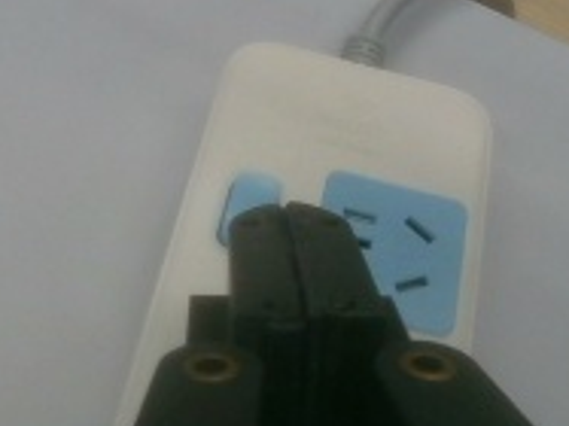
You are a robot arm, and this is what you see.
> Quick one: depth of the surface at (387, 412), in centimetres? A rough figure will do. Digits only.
7
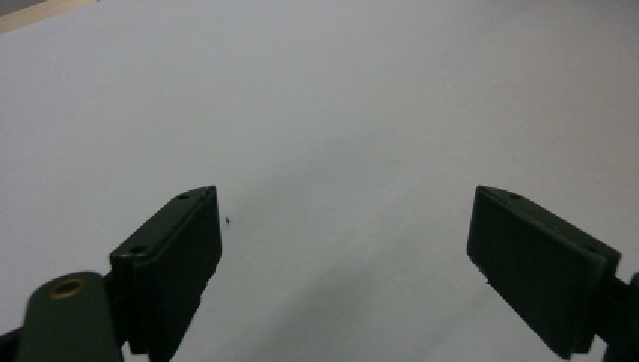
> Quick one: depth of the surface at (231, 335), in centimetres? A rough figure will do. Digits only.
14
